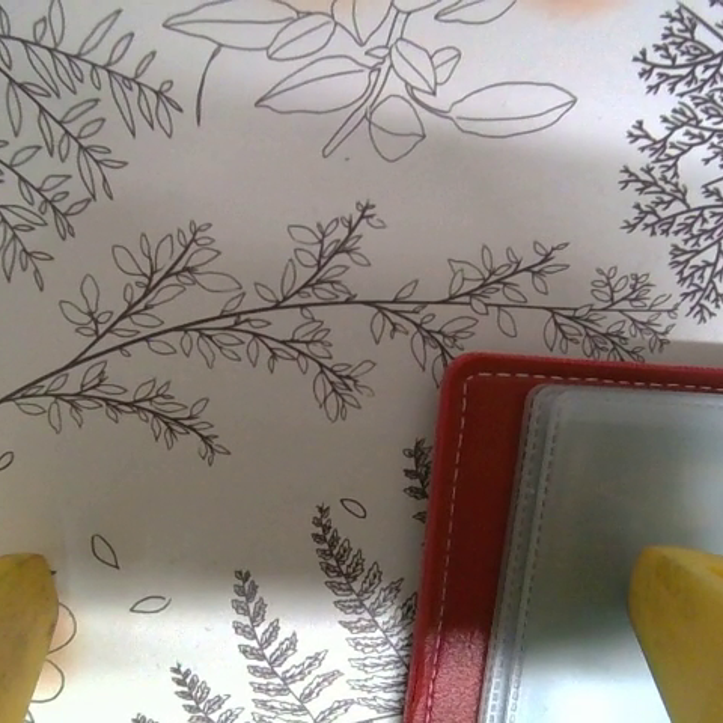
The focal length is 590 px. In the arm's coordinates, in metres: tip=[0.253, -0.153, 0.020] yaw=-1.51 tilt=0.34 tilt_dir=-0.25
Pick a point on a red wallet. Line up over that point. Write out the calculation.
Red wallet: pixel (487, 387)
Spot straight below the gripper: (339, 553)
Error right in the image: about 0.023 m
Error up in the image: about 0.031 m
Image right, in the arm's axes = (cos(yaw), sin(yaw)) = (cos(-1.51), sin(-1.51)) = (0.061, -0.998)
Image up, in the arm's axes = (-sin(yaw), cos(yaw)) = (0.998, 0.061)
Move = error right * image right + error up * image up = 0.023 * (0.061, -0.998) + 0.031 * (0.998, 0.061) = (0.032, -0.021) m
Target = tip + move = (0.253, -0.153) + (0.032, -0.021) = (0.285, -0.174) m
Length of the move = sqrt(0.032^2 + (-0.021)^2) = 0.038 m
Lined up before moving (within 0.02 m)? 0.038 >= 0.02, so no
